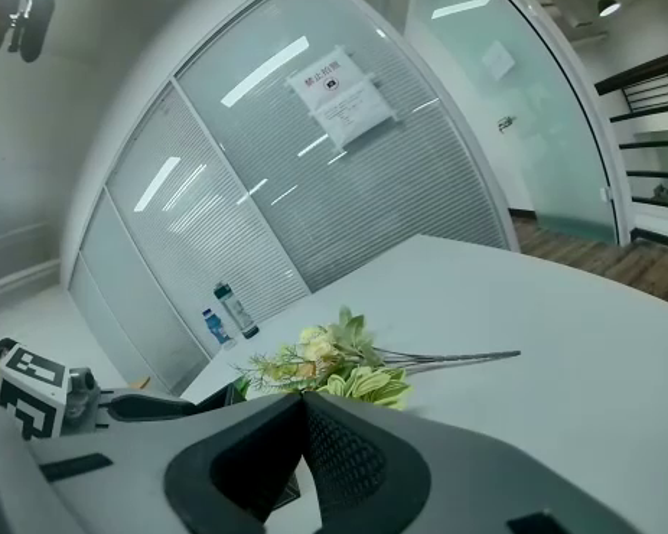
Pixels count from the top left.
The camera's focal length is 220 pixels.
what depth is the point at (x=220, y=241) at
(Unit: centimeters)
124.2 cm or so.
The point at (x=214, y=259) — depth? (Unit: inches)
Looks like 50.4 in.
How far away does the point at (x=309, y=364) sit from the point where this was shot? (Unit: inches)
11.0 in.
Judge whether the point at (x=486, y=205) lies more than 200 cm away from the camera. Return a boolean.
False
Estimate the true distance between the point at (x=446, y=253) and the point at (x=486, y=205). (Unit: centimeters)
Roughly 72.5 cm.
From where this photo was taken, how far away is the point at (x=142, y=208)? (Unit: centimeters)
The depth is 127.2 cm.
